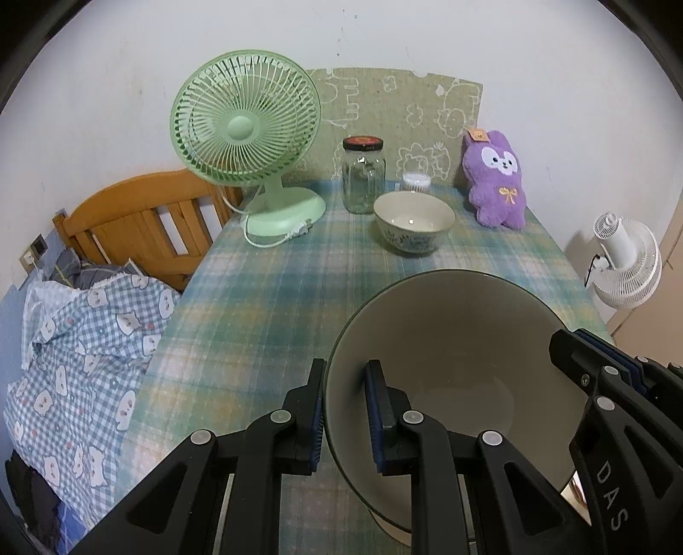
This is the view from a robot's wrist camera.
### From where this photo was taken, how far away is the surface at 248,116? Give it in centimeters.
25.4

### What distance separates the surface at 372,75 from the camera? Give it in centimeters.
37.9

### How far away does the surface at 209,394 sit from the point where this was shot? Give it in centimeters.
25.2

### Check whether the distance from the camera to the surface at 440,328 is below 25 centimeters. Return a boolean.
true

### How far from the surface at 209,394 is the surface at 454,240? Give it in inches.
17.3

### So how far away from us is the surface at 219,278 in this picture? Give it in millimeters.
378

